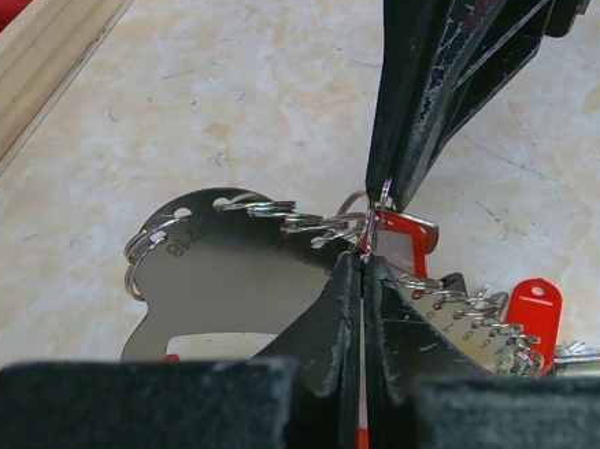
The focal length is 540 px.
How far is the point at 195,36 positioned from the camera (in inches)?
16.73

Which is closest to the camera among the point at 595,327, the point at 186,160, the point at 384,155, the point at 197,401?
the point at 197,401

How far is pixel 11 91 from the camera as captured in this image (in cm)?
37.0

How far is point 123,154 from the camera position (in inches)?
14.06

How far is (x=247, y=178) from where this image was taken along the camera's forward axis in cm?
32.0

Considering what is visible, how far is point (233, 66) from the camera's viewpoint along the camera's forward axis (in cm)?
39.0

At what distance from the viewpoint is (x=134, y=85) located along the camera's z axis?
400 mm

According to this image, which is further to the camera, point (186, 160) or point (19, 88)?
point (19, 88)

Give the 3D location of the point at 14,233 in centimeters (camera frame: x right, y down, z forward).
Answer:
(-16.7, 0.5, 33.4)

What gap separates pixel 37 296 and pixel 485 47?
0.263 m

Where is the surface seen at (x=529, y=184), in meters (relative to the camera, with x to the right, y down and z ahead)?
(0.123, -0.022, 0.274)

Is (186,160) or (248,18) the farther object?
(248,18)

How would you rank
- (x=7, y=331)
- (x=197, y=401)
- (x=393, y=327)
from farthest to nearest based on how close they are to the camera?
(x=7, y=331) → (x=393, y=327) → (x=197, y=401)

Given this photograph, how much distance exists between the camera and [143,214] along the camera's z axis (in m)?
0.321

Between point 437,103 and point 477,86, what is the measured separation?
1.36 inches

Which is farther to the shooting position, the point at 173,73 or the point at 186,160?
the point at 173,73

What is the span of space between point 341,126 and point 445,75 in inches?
7.91

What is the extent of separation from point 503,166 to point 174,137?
20.7cm

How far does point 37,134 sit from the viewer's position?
387 mm

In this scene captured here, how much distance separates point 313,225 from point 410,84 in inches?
1.79

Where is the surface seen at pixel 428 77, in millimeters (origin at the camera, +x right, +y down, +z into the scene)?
(32, -37, 131)

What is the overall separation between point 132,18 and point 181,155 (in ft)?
0.613

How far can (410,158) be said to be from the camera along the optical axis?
14.2 centimetres
